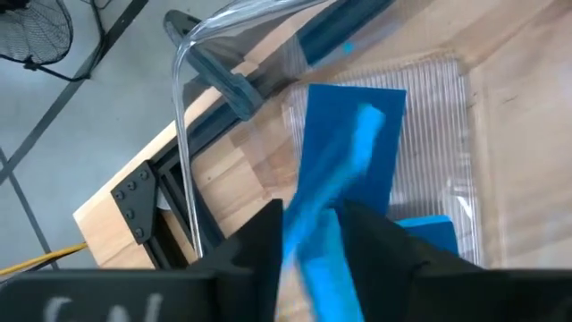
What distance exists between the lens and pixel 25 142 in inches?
73.31

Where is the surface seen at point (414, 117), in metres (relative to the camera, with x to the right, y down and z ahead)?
(0.084, -0.031, 0.191)

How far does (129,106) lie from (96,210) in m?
1.314

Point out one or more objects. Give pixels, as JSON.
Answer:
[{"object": "blue sponge", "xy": [326, 215]}]

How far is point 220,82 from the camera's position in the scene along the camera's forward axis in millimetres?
195

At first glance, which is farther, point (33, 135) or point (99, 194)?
point (33, 135)

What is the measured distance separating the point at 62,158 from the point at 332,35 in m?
2.085

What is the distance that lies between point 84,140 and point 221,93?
1.807 meters

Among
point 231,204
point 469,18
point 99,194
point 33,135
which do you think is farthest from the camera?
point 33,135

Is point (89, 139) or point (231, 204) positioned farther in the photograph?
point (89, 139)

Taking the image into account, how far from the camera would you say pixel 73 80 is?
1.526 m

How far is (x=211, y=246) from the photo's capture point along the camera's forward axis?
25.2cm

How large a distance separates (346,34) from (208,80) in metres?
0.098

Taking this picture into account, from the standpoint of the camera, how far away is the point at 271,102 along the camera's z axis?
0.746ft

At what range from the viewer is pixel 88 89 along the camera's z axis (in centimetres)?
155.4

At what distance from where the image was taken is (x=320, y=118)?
19.6cm

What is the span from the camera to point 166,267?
0.271 m

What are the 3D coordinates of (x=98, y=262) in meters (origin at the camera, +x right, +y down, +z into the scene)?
(-0.225, 0.117, 0.341)
